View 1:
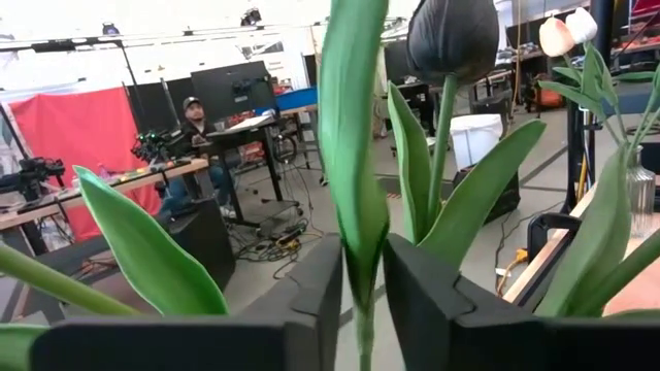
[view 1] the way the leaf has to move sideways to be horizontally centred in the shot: right.
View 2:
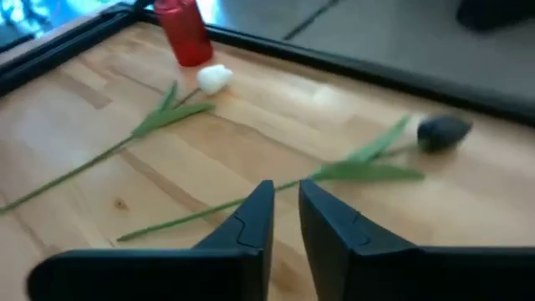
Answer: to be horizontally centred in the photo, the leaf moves left.
